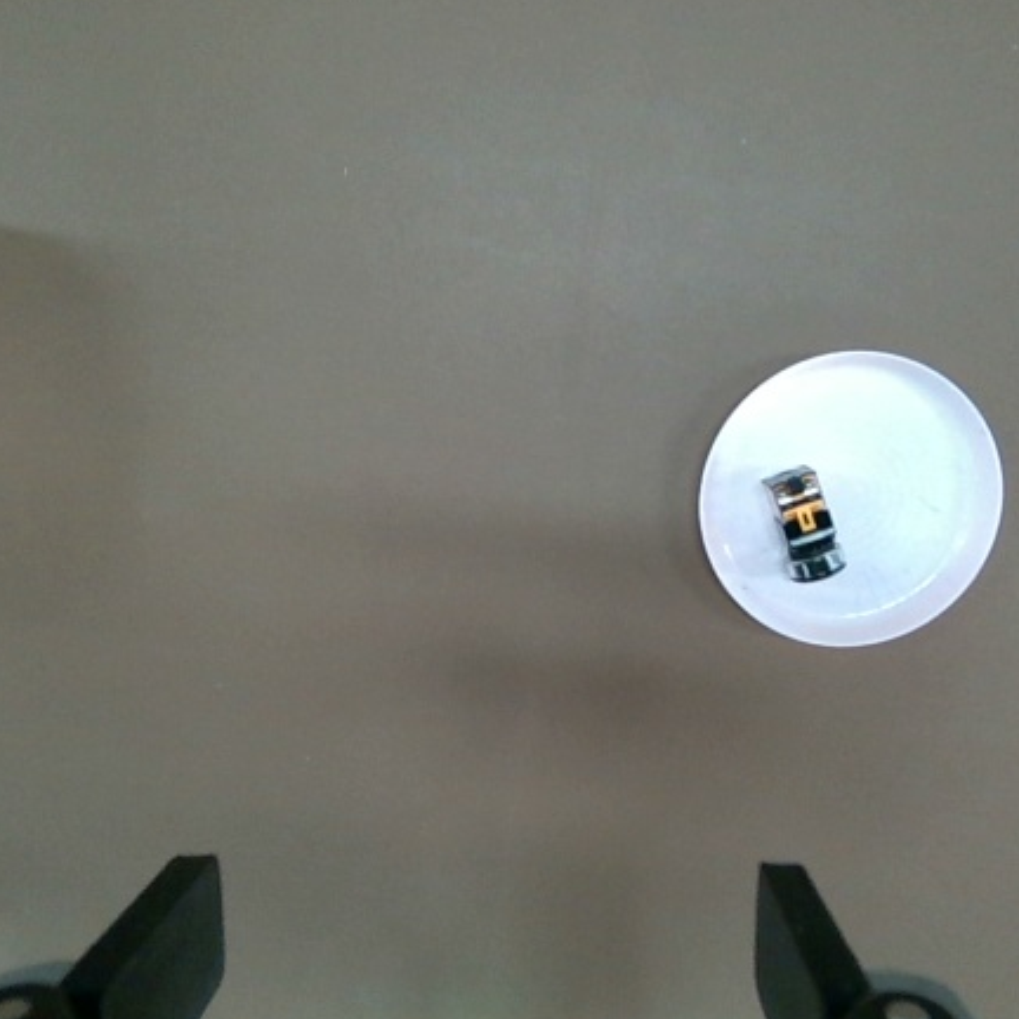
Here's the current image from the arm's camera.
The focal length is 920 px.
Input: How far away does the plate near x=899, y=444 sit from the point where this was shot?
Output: about 57 centimeters
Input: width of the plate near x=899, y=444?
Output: about 19 centimeters
